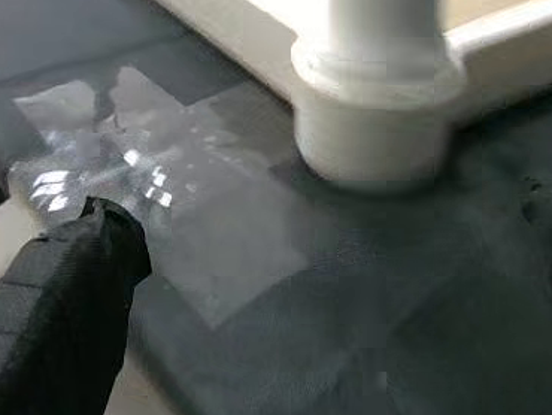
Input: nearer the camera? the spot at (179, 250) or the spot at (358, 336)
Output: spot at (358, 336)
Input: Need to know the nearer one: the spot at (94, 367) or the spot at (193, 206).
Output: spot at (94, 367)
Input: Which is closer to the camera if you compare the spot at (396, 63) and the spot at (55, 317)?
Output: spot at (55, 317)
Input: Is the spot at (182, 69) out past 5 in from the camera? Write 1 for yes and 0 for no.
Output: 1
